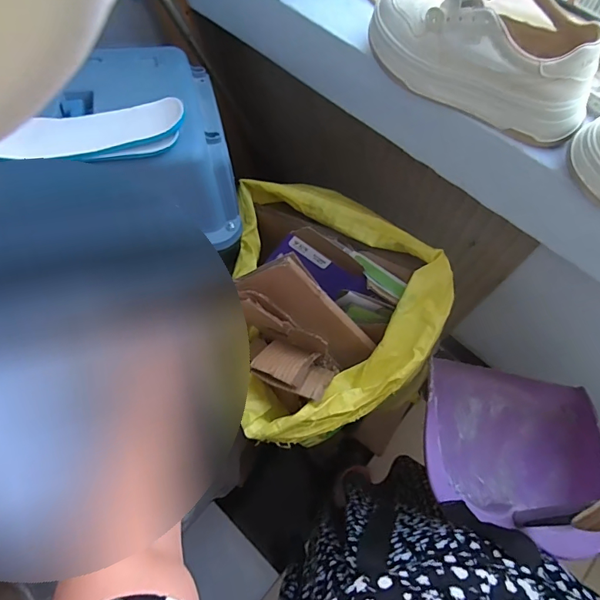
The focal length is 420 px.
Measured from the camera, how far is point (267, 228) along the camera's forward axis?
0.699m

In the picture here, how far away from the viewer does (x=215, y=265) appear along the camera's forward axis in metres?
0.614

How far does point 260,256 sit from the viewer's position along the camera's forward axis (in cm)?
70.6

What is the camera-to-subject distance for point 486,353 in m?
1.094

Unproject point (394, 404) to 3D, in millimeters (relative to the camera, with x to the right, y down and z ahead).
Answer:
(231, 251, 1048)

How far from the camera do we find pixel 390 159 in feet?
2.473

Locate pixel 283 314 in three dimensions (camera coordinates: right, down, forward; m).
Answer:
(-0.021, 0.019, 0.589)

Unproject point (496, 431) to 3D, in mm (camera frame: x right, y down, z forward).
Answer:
(319, 212, 684)

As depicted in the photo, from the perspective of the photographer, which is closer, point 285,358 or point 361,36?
point 361,36

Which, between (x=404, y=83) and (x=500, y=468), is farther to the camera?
(x=500, y=468)

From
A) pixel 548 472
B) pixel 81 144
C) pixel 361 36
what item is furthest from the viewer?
pixel 548 472

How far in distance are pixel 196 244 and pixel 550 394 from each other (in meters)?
0.621

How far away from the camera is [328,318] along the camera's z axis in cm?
59.1

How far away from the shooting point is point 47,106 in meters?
0.527

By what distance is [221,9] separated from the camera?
0.644 m

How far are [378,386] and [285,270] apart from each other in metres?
0.203

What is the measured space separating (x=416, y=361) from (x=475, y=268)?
0.348 m

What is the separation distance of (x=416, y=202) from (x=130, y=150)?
52.2cm

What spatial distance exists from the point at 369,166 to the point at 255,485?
1.584m

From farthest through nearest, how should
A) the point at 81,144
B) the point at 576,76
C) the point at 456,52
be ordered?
the point at 81,144
the point at 456,52
the point at 576,76

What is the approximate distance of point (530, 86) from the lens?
1.223ft

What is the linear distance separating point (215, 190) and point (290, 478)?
1685mm

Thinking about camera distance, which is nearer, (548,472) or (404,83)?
(404,83)
